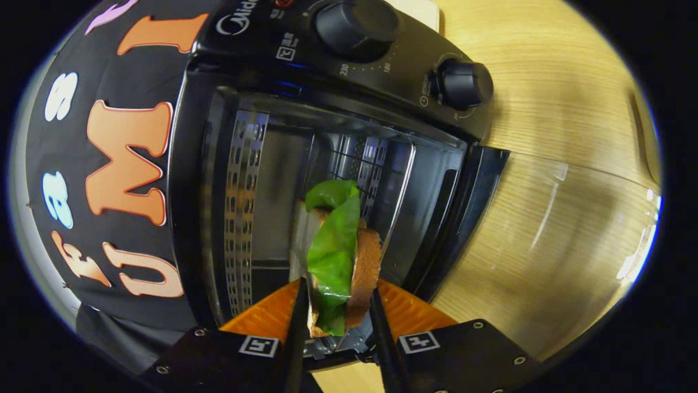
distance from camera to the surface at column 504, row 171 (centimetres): 14.0
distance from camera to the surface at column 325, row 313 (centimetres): 11.3
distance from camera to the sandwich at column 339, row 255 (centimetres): 10.6
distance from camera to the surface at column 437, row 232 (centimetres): 15.7
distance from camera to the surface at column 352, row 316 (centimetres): 11.2
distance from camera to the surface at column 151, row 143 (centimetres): 37.9
